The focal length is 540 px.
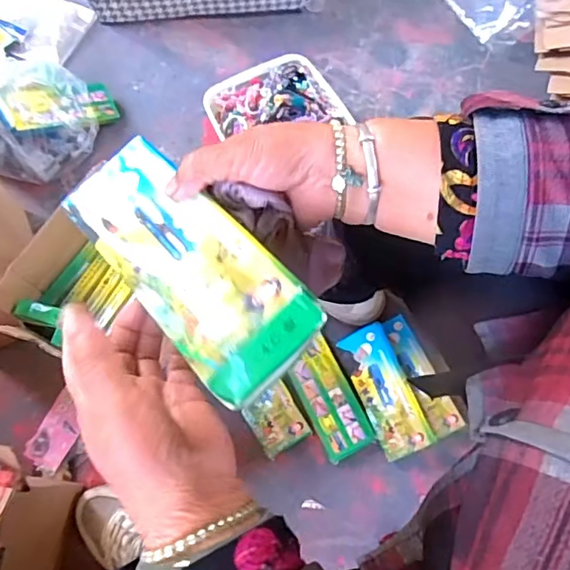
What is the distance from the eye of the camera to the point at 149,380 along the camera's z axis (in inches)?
13.40

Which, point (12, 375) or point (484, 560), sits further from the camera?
point (12, 375)

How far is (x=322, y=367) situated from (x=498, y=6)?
0.784m

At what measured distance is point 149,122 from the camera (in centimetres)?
100.3

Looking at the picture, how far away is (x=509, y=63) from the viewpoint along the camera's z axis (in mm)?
999

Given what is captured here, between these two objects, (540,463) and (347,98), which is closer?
(540,463)

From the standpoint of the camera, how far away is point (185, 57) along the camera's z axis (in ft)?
3.450

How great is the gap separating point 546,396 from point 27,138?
2.942 feet

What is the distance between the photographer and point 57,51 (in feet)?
3.506

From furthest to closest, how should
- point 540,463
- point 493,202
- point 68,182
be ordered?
point 68,182 → point 493,202 → point 540,463

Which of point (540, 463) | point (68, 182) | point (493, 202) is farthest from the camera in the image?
point (68, 182)

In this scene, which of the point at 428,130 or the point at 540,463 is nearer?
the point at 540,463

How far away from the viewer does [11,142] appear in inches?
35.11

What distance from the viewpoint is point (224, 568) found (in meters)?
0.252

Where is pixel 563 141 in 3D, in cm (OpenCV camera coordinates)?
(16.4, -8.4, 31.2)

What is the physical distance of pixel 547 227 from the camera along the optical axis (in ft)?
1.056

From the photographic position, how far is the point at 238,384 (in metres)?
0.275

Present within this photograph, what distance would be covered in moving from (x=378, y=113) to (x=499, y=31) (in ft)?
0.940

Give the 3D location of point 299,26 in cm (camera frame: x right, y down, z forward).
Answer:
(2.9, -51.1, 106.5)

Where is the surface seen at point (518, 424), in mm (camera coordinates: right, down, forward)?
(113, 67, 259)

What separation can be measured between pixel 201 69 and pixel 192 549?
948 mm

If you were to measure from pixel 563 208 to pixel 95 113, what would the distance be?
2.814 ft

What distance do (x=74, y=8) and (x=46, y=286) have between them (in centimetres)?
66.3
